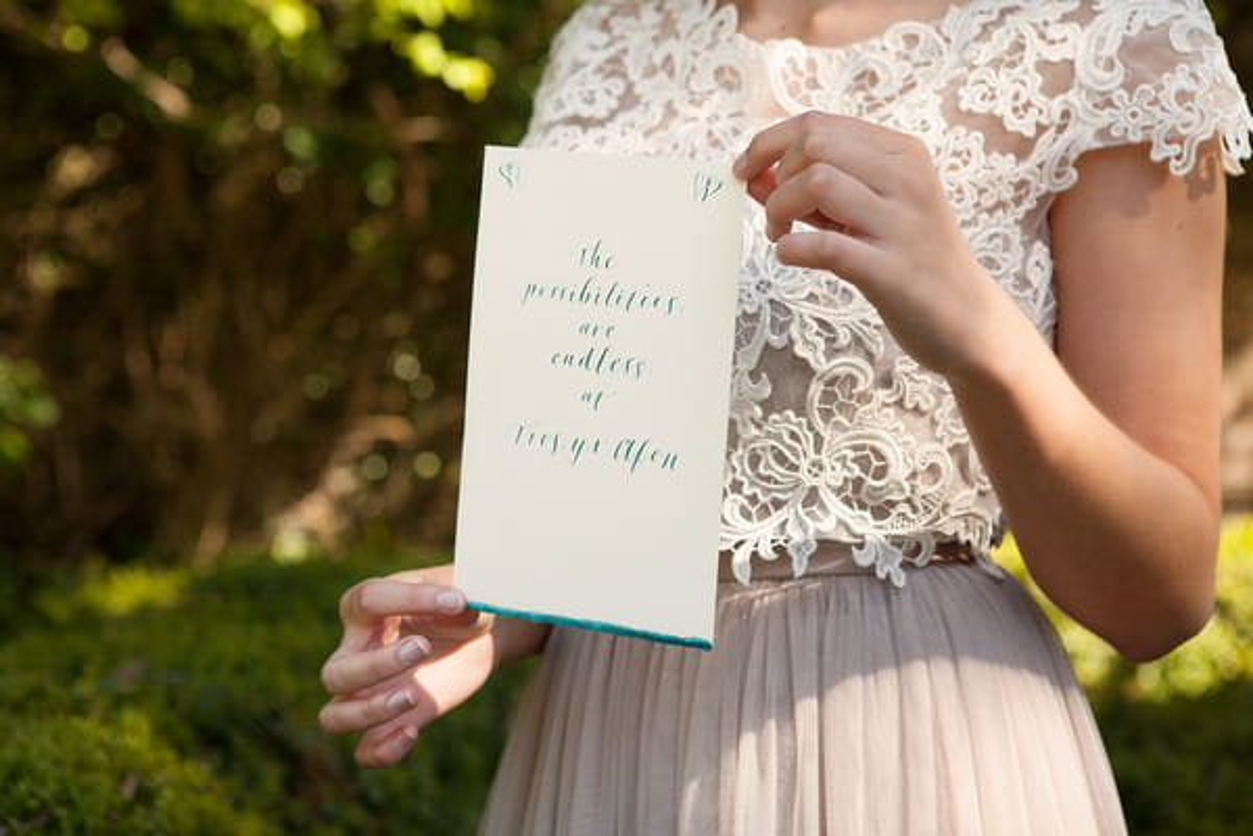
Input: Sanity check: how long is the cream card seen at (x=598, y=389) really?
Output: 23 cm or so.
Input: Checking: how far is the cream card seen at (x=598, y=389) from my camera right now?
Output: The cream card seen at (x=598, y=389) sits about 91 cm away.
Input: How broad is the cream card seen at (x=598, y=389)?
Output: Somewhere near 13 cm.
